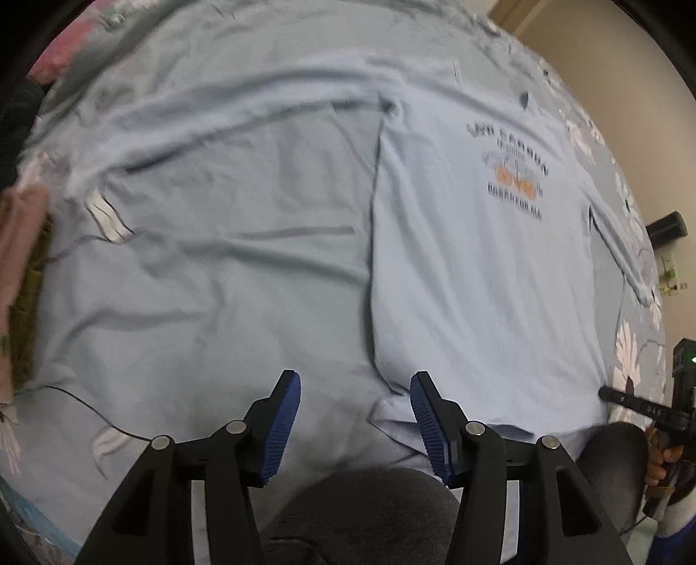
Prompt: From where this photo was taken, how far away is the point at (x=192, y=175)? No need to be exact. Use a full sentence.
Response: The point at (x=192, y=175) appears at a camera distance of 18 cm.

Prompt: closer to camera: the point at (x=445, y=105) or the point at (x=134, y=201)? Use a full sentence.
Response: Comparing the point at (x=445, y=105) and the point at (x=134, y=201), the smaller distance from the camera belongs to the point at (x=134, y=201).

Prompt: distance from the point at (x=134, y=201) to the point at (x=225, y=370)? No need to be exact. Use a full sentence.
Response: The straight-line distance between the point at (x=134, y=201) and the point at (x=225, y=370) is 18 cm.

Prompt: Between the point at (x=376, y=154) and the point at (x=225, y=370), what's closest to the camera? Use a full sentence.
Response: Between the point at (x=225, y=370) and the point at (x=376, y=154), the nearer to the camera turns out to be the point at (x=225, y=370).

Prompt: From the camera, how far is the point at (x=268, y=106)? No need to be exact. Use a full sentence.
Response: From the look of it, the point at (x=268, y=106) is 20 cm from the camera.

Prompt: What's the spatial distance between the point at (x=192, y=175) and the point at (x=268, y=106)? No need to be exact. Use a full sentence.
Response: The distance from the point at (x=192, y=175) to the point at (x=268, y=106) is 10 cm.

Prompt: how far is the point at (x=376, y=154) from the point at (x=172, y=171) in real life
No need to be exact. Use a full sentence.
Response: Measured in 3D, the distance from the point at (x=172, y=171) to the point at (x=376, y=154) is 19 cm.

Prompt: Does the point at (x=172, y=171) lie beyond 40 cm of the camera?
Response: No

